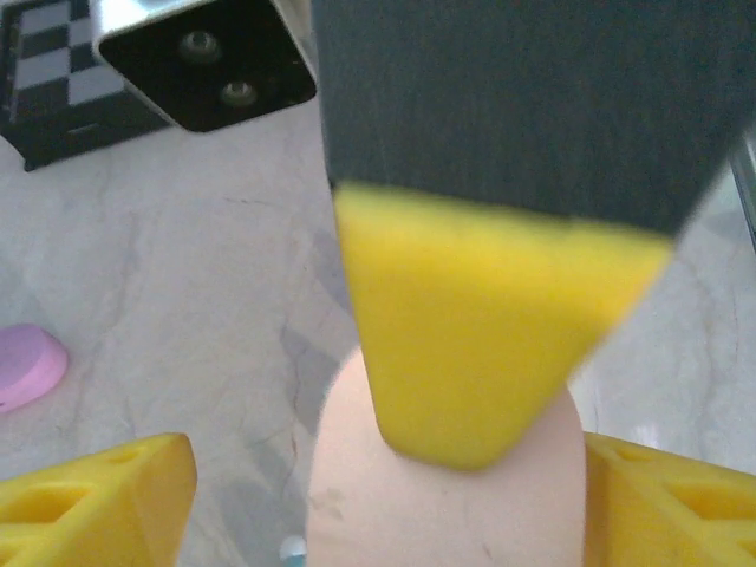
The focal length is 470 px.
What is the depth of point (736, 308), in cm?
24.6
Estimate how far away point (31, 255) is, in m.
0.313
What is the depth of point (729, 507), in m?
0.063
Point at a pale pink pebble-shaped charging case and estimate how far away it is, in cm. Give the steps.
Pixel: (32, 359)
Endpoints: (34, 325), (34, 398)
Apparent span = 398 - 325 = 73 px
Physical span ≈ 4.0 cm
Distance from the camera = focal length · physical span / apparent span = 470 · 4.0 / 73 = 25.8 cm
